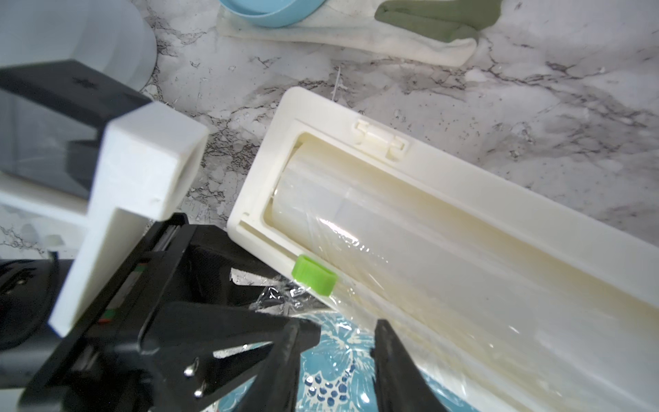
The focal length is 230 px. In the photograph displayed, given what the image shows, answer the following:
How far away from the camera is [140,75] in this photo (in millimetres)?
250

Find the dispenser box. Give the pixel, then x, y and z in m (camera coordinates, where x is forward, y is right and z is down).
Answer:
(446, 168), at (0.107, 0.053, -0.016)

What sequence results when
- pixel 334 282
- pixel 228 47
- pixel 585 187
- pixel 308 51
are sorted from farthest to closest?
pixel 228 47 > pixel 308 51 > pixel 585 187 > pixel 334 282

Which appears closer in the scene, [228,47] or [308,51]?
[308,51]

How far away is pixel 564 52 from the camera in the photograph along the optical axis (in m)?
0.163

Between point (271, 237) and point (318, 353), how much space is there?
0.118 m

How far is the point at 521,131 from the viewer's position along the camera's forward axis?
16.8cm

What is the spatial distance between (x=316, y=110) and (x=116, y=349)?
5.12 inches

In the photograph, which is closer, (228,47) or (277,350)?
(277,350)

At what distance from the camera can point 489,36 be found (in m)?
0.175

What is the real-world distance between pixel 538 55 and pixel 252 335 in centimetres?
24.9

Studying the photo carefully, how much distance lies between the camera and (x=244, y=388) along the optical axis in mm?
196

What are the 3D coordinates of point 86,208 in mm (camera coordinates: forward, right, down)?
(82, -87, 2)

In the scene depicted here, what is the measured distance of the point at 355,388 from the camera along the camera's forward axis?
183mm

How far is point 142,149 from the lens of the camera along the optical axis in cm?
7.1

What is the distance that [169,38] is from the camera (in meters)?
0.257

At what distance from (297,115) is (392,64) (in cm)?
11.6

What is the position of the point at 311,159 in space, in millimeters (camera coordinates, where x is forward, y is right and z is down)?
(125, -10, -23)
